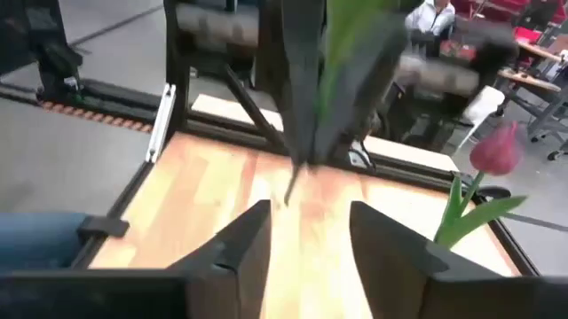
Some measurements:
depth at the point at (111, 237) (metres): 0.399
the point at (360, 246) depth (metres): 0.092
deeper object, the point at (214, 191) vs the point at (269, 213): point at (214, 191)
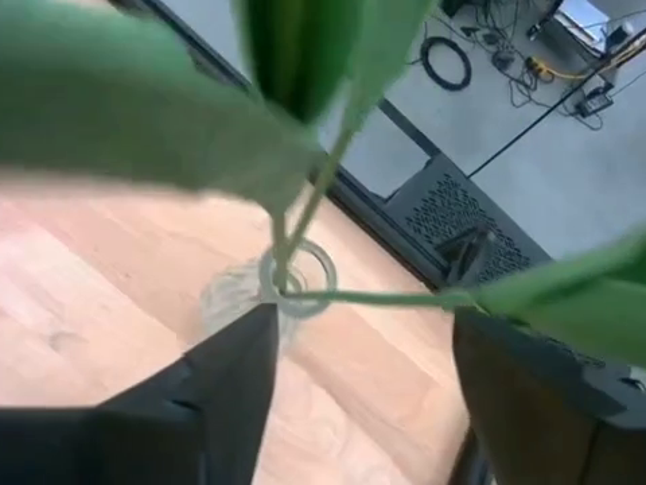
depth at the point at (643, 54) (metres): 2.991
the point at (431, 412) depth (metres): 0.332
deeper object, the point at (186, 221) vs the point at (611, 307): point at (186, 221)
